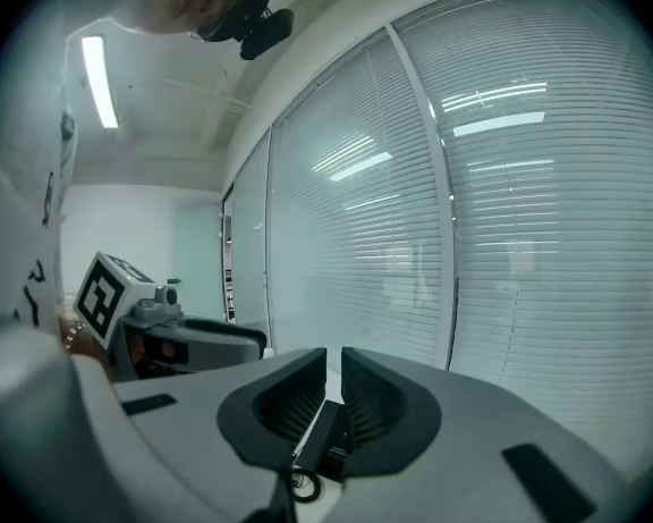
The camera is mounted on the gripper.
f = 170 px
Input: Compute the depth of the point at x=293, y=312 in camera coordinates.
1: 43.7 centimetres
2: 91.3 centimetres
Output: 2
Input: What's the camera's distance to the point at x=392, y=338?
1: 77.1 centimetres
2: 31.4 centimetres
3: 49.2 centimetres
Output: 3
Input: If you stretched a string from the point at x=262, y=170 straight to the point at x=449, y=226, how long would it be?
1: 137.2 centimetres
2: 205.1 centimetres
3: 306.7 centimetres
Output: 1
Input: The point at x=356, y=276 nearer to the lens than the point at x=414, y=342?
1: No
2: Yes
Output: 1
Input: What's the length of the vector from the point at x=392, y=338 to the point at x=414, y=342?
1: 7.2 centimetres
2: 4.8 centimetres
3: 10.9 centimetres
4: 16.5 centimetres
Output: 1
Input: Based on this photo, what's the distance between the point at x=270, y=260 and the point at x=293, y=312?
1: 38.8 centimetres
2: 55.2 centimetres
Output: 1
Input: ok so the point at x=262, y=170 and the point at x=449, y=226, which one is further away from the camera in this shot
1: the point at x=262, y=170
2: the point at x=449, y=226
Output: 1
Input: Estimate how far from the lens the point at x=270, y=260 is.
1: 266.0 centimetres
2: 109.7 centimetres
3: 170.9 centimetres
4: 414.2 centimetres
Output: 2
